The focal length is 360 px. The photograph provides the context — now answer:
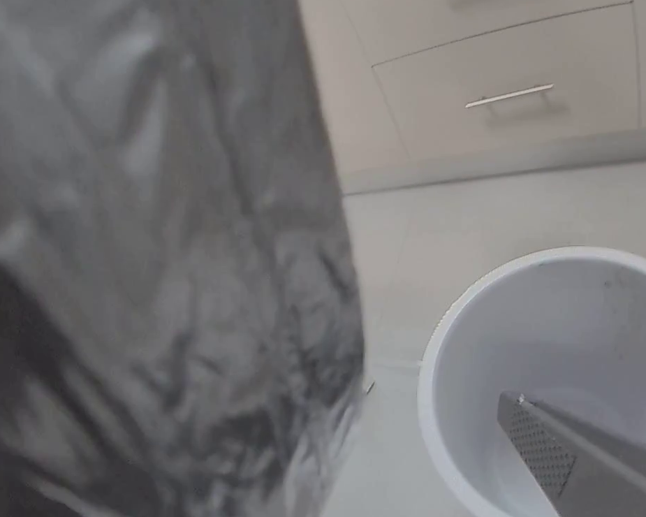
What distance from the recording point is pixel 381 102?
2.157ft

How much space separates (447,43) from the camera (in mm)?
520

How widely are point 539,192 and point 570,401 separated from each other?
44.7 cm

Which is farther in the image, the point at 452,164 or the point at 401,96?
the point at 452,164

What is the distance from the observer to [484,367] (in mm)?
335

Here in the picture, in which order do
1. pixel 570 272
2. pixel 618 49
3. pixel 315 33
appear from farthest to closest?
pixel 315 33, pixel 618 49, pixel 570 272

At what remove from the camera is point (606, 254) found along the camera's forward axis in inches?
10.15

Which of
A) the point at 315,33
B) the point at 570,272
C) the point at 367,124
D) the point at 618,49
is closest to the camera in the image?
the point at 570,272

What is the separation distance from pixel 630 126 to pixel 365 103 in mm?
500

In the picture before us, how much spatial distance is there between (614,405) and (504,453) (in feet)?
0.44

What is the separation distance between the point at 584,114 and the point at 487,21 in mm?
237

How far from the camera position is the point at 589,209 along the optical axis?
22.56 inches

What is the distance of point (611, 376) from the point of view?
0.31 meters

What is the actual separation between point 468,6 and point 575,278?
44.5 cm

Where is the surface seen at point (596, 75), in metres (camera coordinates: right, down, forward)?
(0.449, -0.285, 0.454)

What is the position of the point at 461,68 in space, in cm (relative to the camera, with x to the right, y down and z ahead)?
(24.2, -32.1, 54.4)

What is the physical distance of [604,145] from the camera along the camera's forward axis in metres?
0.57

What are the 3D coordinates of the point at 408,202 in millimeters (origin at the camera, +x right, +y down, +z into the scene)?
(205, -130, 842)

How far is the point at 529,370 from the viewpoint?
36.8 centimetres

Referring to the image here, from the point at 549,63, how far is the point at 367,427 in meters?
0.64

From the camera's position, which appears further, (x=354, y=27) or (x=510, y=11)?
(x=354, y=27)

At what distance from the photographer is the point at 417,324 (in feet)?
2.00

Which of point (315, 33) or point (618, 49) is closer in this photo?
point (618, 49)
